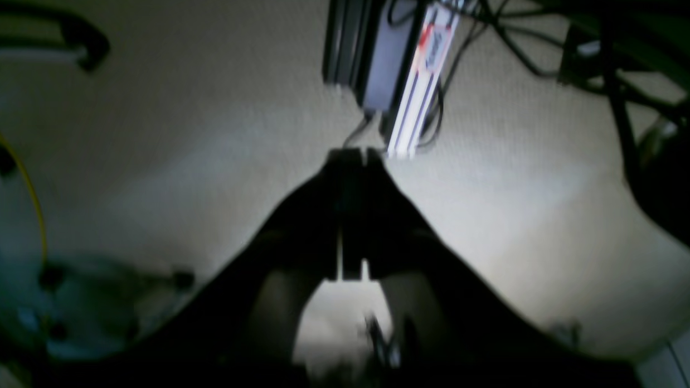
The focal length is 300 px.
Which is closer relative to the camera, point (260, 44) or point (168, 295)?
point (260, 44)

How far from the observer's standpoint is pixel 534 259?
42.01 inches

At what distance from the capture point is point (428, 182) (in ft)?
2.697

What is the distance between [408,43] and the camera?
528mm

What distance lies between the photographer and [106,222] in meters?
0.897

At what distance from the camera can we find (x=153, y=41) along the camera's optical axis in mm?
598

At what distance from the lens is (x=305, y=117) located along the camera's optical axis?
710 millimetres

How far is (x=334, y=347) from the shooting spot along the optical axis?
1.447 meters

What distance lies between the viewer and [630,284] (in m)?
1.206

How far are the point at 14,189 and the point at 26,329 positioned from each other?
816 millimetres

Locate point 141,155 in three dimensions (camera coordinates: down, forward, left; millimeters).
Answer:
(-95, 758, 501)

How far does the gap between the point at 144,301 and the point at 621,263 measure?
1820mm

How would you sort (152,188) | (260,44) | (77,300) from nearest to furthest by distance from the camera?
(260,44) → (152,188) → (77,300)

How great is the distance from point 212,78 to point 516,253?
106.2 cm

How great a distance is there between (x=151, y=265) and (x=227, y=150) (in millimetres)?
565

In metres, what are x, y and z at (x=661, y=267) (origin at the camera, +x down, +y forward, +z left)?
(0.291, 1.138, -1.256)

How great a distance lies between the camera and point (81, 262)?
1001 mm

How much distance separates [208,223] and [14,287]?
32.08 inches

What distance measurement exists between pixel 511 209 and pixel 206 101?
0.878m

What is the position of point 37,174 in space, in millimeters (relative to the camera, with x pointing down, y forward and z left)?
(-50, 780, 782)

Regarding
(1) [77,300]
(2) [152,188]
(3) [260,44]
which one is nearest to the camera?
(3) [260,44]

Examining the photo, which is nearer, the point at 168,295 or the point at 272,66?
the point at 272,66
